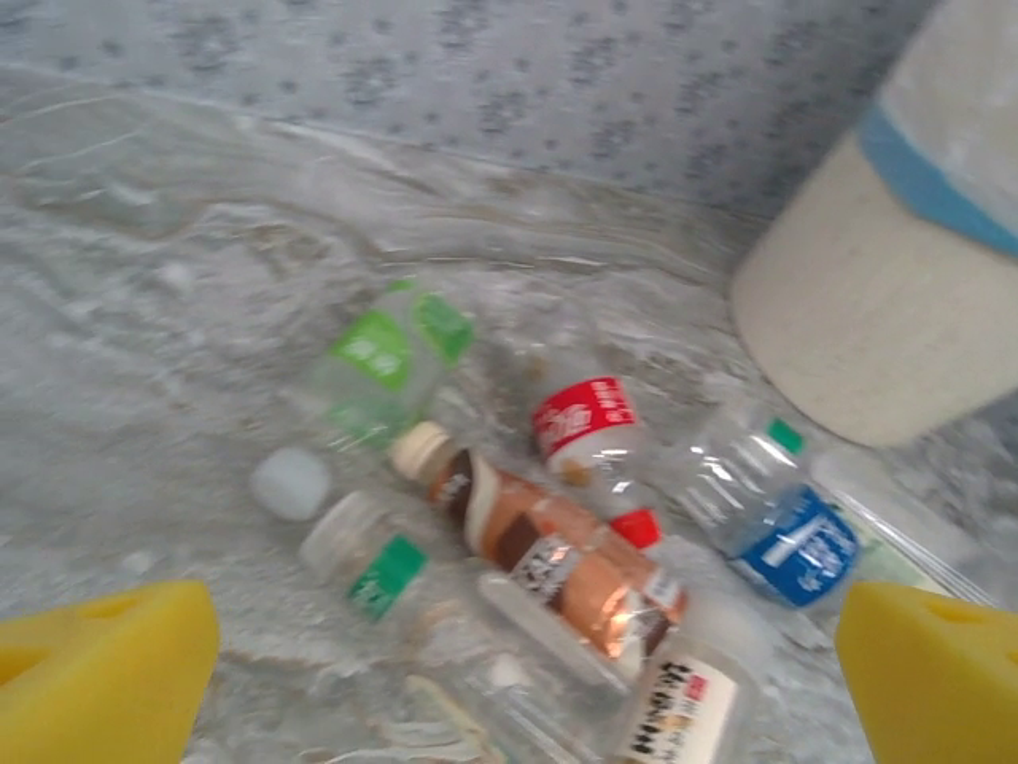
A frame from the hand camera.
**The green label remains still. In the picture, must the bin seen at (x=875, y=303) travel down or up to get to it?**
down

**Relative to the green label, is the bin seen at (x=875, y=303) on the left or the right in the image?**
right

**In camera depth, does carrying the bin seen at (x=875, y=303) to the green label take it farther from the lens or closer to the lens?**
closer

**is the green label narrow enough for a gripper opening of 1.5 inches?**
yes

